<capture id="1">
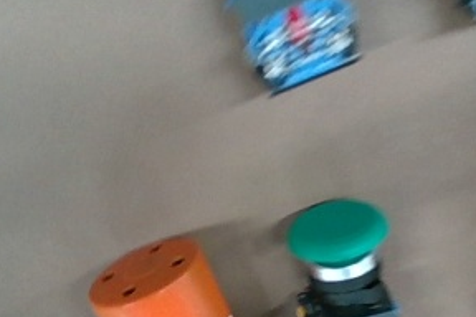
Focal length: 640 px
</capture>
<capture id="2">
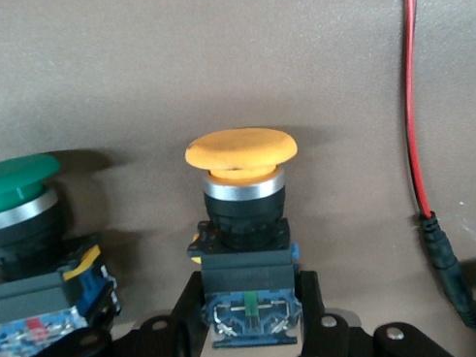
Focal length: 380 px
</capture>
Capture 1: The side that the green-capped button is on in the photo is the right.
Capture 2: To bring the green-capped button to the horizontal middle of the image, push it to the right.
